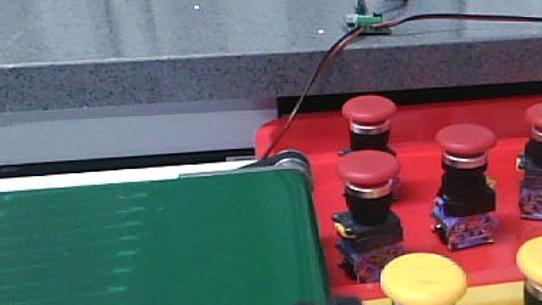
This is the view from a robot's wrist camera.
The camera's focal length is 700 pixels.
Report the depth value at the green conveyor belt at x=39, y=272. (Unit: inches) 13.3 inches, roughly.
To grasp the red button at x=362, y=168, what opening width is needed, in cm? Around 3.6 centimetres across.
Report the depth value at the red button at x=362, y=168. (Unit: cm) The red button at x=362, y=168 sits about 40.7 centimetres away.
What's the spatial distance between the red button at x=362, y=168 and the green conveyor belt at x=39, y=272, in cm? That's roughly 18.0 centimetres.
